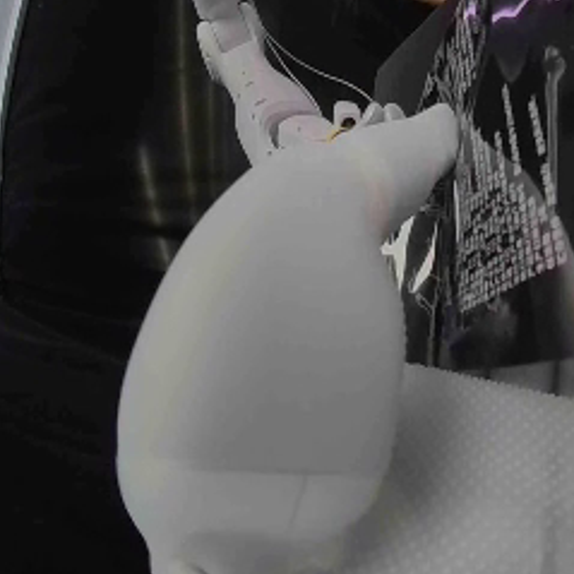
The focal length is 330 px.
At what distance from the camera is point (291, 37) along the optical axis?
1002 millimetres

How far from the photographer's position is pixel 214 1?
44.2 centimetres

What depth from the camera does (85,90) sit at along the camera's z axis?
3.569 feet

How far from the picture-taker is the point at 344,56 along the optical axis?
1.030 metres

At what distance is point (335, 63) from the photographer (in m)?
1.032
